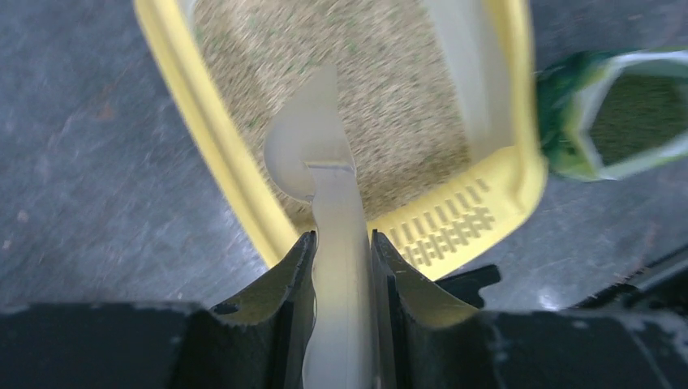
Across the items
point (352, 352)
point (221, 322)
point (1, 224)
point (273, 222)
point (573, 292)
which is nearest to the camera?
point (221, 322)

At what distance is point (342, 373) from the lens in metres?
0.102

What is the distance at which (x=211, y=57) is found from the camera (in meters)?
0.337

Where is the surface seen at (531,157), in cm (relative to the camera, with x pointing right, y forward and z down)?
(16.3, 31.3, -3.4)

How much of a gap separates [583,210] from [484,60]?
25.4cm

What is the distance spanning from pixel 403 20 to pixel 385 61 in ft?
0.158

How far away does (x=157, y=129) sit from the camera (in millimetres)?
347

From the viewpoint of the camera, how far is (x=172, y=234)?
36.1cm

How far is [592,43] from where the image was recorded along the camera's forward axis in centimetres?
42.7

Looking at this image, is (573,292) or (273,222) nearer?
(273,222)

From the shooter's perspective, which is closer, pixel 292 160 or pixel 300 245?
pixel 300 245

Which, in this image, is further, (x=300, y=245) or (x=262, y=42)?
(x=262, y=42)

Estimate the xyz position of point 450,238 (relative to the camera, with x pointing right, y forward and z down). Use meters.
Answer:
(0.093, 0.321, 0.040)

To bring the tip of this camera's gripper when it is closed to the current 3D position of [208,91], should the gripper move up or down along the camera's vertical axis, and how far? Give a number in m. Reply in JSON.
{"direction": "up", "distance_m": 0.083}

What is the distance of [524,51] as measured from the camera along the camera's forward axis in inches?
10.69

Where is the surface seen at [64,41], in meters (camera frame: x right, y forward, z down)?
(-0.265, 0.323, -0.143)

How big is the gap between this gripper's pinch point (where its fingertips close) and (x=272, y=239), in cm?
14.4

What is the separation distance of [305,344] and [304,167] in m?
0.083

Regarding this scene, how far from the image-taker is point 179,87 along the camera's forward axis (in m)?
0.249

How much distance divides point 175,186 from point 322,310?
299mm

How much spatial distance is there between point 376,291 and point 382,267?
0.022m

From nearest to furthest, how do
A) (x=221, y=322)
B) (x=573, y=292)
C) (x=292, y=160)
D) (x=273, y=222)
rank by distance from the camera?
1. (x=221, y=322)
2. (x=292, y=160)
3. (x=273, y=222)
4. (x=573, y=292)

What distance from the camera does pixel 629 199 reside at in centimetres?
46.7

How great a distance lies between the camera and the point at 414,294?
0.084 metres

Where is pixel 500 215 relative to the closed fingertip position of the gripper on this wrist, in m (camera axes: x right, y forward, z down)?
(0.142, 0.177, 0.000)

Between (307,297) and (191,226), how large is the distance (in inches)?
11.68

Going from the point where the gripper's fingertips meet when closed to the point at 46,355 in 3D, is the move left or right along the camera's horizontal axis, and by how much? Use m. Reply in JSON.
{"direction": "left", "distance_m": 0.026}
